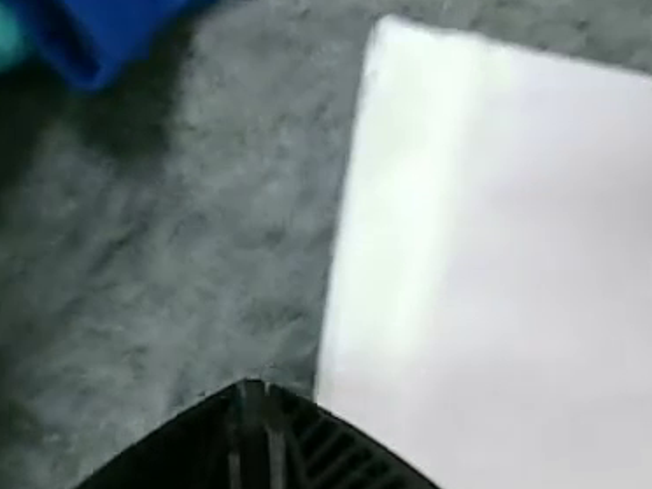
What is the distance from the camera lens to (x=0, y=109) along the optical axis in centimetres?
14.3

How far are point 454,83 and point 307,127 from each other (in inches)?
1.14

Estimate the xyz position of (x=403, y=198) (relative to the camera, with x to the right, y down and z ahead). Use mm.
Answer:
(14, -8, 149)

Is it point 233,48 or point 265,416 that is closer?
point 265,416

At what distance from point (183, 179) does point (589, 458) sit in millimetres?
90

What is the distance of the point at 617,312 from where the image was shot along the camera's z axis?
15.0cm

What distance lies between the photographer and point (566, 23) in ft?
0.52

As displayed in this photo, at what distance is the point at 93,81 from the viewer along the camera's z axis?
0.410ft

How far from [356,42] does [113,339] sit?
7.1cm

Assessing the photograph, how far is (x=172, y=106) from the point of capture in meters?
0.15

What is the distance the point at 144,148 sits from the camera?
5.71 inches

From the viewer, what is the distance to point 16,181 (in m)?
0.14

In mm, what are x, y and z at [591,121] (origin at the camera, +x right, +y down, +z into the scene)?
(50, -23, 154)

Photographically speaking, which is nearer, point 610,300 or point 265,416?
point 265,416

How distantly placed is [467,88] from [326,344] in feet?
0.18

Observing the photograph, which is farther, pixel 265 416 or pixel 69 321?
pixel 69 321

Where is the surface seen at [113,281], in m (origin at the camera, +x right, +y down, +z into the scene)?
(-0.038, 0.007, 0.142)

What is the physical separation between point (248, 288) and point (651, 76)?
88 millimetres

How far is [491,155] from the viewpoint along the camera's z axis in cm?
15.1

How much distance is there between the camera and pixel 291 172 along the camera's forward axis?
0.15 meters

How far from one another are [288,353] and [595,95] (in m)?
0.08
